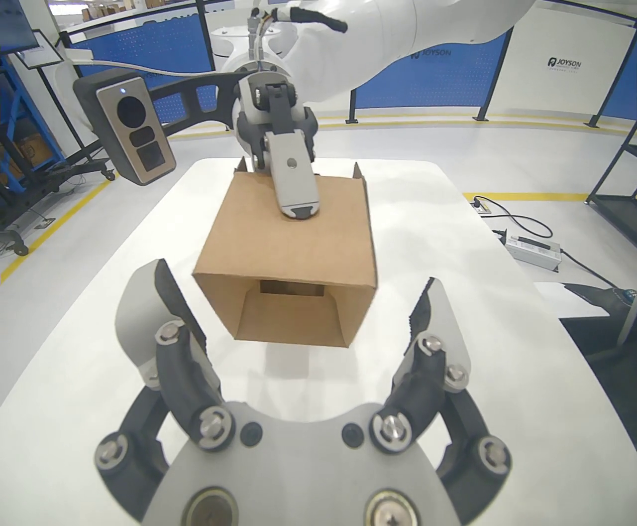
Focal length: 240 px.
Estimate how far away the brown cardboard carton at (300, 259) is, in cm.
10.5
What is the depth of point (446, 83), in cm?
243.5
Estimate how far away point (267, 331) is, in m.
0.17
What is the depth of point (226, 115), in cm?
20.5
